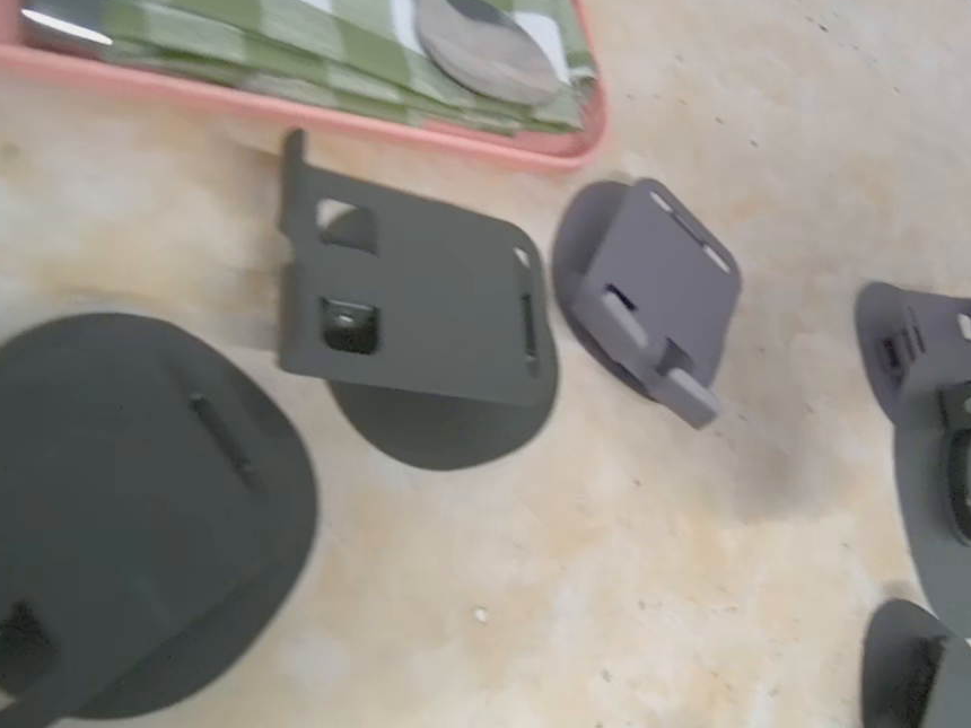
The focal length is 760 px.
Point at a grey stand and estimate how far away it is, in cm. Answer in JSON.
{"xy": [411, 288], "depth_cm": 20.9}
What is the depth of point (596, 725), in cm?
22.2
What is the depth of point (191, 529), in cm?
16.0
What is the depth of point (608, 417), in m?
0.260
